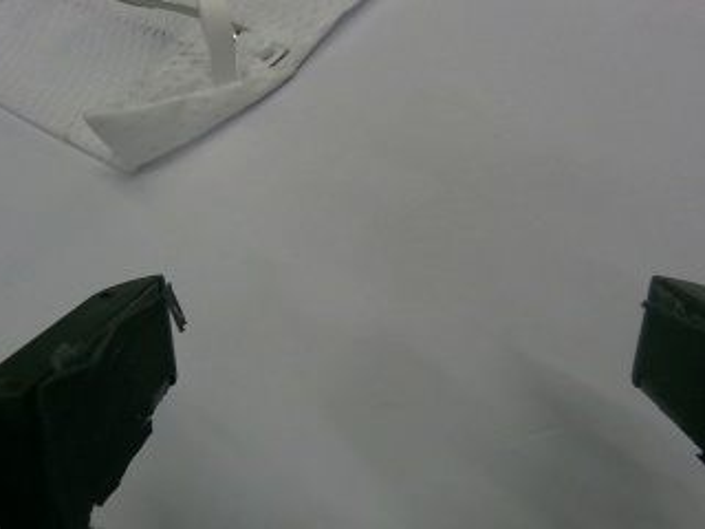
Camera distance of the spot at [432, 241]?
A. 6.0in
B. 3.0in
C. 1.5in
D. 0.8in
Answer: A. 6.0in
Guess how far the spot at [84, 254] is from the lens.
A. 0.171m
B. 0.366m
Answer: A. 0.171m
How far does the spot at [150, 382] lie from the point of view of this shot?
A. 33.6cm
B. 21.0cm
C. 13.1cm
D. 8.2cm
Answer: D. 8.2cm
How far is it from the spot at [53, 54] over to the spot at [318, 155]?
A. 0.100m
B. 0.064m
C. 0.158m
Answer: C. 0.158m
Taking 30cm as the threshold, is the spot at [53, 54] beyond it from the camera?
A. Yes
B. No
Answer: B. No
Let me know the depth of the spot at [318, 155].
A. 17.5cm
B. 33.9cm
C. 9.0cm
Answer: A. 17.5cm
